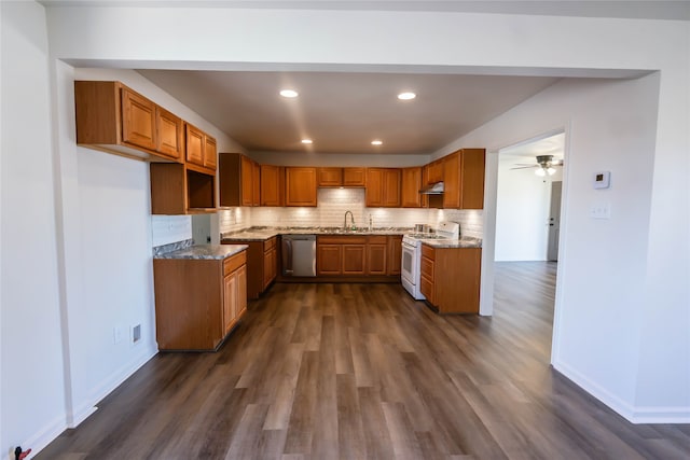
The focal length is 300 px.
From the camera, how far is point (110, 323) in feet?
7.32

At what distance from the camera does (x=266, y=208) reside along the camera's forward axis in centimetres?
589

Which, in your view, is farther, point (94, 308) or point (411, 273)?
point (411, 273)

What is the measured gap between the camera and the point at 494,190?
376 cm

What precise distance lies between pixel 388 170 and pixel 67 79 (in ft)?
15.1

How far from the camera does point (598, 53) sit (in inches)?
70.7

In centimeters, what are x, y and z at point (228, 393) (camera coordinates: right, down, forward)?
(-85, 119, 219)

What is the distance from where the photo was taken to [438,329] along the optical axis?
3.43 m

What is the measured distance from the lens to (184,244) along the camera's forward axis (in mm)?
3252

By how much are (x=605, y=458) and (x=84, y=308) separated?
3.23m

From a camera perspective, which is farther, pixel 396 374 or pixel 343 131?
pixel 343 131

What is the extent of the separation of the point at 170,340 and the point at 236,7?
2735 millimetres

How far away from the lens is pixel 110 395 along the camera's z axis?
2.16 m

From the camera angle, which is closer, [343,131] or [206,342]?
[206,342]

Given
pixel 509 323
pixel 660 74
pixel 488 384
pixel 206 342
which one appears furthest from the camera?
pixel 509 323

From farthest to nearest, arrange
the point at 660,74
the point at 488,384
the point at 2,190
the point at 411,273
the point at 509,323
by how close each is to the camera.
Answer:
the point at 411,273, the point at 509,323, the point at 488,384, the point at 660,74, the point at 2,190

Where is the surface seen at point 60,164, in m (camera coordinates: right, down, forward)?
(-1.65, -0.38, 1.74)

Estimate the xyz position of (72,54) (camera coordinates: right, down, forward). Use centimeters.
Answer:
(-155, -100, 172)

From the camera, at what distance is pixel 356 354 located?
2.79m

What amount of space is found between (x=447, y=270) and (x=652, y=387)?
6.86 ft

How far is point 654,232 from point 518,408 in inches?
56.3

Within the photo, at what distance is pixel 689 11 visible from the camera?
5.79ft

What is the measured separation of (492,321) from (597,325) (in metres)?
1.51
